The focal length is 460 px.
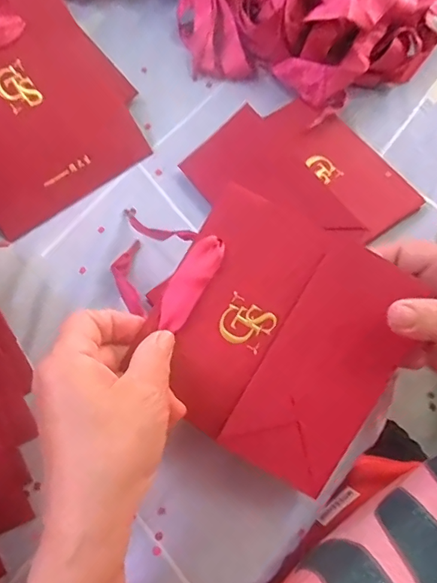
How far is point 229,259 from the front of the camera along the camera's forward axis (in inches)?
11.01

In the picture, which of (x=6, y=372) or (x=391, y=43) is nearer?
(x=6, y=372)

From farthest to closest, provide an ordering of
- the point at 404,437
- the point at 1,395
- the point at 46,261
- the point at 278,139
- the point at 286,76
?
the point at 404,437, the point at 286,76, the point at 278,139, the point at 46,261, the point at 1,395

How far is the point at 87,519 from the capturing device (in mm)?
176

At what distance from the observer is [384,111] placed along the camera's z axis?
18.07 inches

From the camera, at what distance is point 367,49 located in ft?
1.411

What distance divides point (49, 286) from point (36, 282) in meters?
0.011

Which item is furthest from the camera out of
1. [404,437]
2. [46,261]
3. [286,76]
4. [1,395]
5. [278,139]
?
[404,437]

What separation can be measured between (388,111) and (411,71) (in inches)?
1.31

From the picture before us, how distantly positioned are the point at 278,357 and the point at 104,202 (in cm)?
19.8

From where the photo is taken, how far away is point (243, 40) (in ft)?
1.452

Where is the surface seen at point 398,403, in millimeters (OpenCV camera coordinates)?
(209, 133, 551)

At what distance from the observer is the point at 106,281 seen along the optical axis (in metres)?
0.343

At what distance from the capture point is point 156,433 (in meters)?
0.201

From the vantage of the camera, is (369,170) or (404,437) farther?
(404,437)

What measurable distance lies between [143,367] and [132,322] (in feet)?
0.137

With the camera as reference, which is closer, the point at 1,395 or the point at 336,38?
the point at 1,395

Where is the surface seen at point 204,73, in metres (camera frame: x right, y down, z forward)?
(-0.015, -0.190, 0.446)

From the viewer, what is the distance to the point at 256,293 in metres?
0.277

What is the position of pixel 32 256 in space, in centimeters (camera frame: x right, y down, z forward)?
(-14.2, -2.6, 34.5)

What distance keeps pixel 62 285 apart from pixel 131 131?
0.143 metres

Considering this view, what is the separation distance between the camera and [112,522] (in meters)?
0.180

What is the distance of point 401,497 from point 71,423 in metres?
0.205
